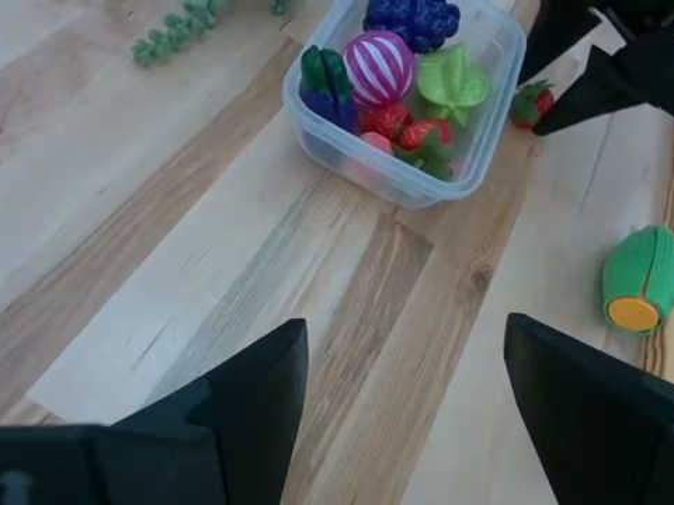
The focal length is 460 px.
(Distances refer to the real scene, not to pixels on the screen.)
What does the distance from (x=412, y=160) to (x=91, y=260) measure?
0.180m

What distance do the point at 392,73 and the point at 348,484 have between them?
231 mm

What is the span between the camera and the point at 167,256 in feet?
0.804

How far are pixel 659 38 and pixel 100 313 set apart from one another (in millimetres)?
324

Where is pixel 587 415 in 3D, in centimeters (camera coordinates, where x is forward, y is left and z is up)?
(7.1, -4.1, -2.6)

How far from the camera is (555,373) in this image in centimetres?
8.0

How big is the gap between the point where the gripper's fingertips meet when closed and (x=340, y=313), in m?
0.148

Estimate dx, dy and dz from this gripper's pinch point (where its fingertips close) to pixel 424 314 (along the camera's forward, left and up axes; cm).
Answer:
(15.9, -3.6, -1.7)

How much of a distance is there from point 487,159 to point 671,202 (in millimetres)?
211

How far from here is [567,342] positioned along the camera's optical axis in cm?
8.6

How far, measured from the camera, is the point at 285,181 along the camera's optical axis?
28.0 centimetres

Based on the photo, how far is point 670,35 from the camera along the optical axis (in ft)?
0.766

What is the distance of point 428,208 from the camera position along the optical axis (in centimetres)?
29.9

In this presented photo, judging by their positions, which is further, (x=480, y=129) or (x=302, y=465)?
(x=480, y=129)

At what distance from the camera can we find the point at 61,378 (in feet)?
0.693

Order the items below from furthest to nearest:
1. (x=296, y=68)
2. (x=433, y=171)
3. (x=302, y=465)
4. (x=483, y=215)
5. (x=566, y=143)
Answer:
(x=566, y=143)
(x=483, y=215)
(x=433, y=171)
(x=296, y=68)
(x=302, y=465)

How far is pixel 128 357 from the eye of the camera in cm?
22.1

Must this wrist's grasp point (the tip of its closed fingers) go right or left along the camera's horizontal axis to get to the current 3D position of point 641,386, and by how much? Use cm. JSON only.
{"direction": "right", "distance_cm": 3.0}

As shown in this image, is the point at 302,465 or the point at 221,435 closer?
the point at 221,435

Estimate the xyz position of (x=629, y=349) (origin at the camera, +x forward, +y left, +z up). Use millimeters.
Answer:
(293, -197, -66)

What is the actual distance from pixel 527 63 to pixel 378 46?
0.145 meters

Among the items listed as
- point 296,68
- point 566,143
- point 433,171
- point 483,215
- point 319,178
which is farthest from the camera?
point 566,143

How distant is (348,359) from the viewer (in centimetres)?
24.6

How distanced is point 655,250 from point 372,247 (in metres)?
0.183

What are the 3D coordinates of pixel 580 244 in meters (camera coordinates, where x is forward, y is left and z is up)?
(0.320, -0.177, 0.006)

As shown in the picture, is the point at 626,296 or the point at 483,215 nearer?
the point at 626,296

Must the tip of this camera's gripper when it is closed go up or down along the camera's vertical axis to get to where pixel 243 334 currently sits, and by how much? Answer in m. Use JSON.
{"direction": "down", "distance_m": 0.022}
